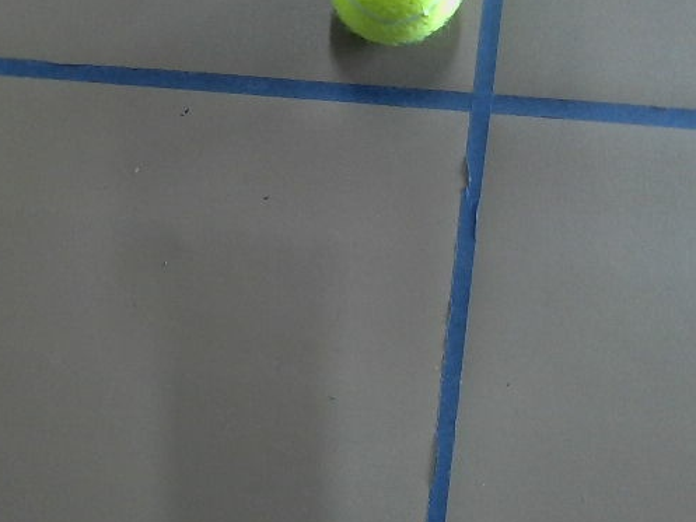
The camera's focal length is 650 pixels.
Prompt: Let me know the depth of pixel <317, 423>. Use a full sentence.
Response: The distance from the camera to pixel <317, 423> is 35.7 centimeters.

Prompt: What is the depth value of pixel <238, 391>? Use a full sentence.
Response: Along the camera's viewing axis, pixel <238, 391> is 35.8 centimeters out.

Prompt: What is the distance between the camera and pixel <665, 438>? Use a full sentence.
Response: The depth of pixel <665, 438> is 34.6 centimeters.

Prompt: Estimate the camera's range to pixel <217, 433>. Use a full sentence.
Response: In camera coordinates, pixel <217, 433> has a depth of 36.1 centimeters.

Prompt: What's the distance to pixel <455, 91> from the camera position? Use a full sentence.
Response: Along the camera's viewing axis, pixel <455, 91> is 34.2 centimeters out.

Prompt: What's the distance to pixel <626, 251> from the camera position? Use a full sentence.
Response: In this image, the depth of pixel <626, 251> is roughly 34.1 centimeters.

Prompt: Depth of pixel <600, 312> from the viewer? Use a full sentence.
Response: The depth of pixel <600, 312> is 34.4 centimeters.

